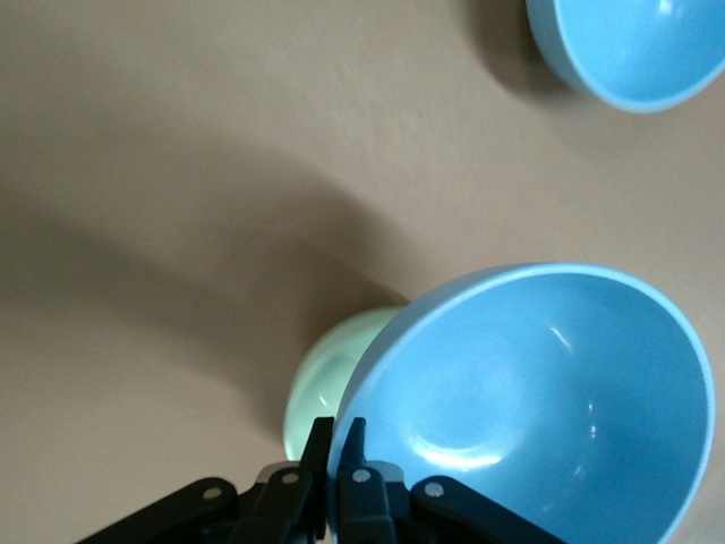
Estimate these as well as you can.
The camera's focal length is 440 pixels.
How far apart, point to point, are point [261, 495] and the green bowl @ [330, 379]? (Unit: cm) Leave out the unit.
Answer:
13.9
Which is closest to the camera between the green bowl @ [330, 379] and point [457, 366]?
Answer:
point [457, 366]
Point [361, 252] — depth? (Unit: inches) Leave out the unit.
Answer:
10.9
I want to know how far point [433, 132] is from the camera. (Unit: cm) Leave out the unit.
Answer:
26.1
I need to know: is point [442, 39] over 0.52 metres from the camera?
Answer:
No
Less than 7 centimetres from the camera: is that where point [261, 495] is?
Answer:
No
